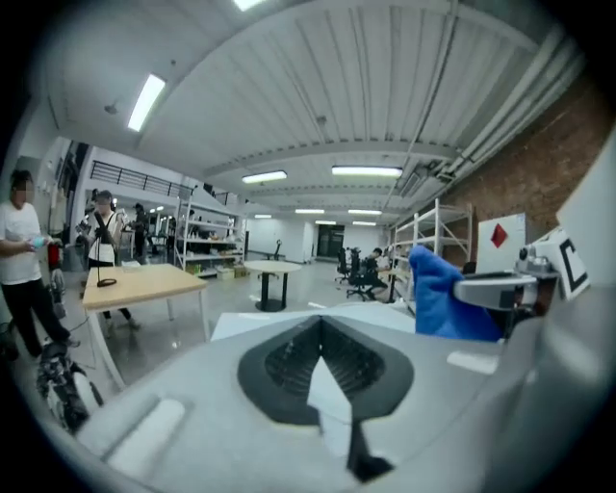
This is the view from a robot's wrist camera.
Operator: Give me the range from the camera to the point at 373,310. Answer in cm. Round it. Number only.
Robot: 37
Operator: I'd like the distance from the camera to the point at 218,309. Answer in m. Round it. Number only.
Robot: 1.96
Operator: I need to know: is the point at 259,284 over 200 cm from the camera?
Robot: Yes.
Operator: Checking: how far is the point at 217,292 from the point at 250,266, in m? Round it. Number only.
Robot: 1.25
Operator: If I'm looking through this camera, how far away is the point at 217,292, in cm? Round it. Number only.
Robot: 257
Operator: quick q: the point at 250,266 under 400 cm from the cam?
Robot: Yes.
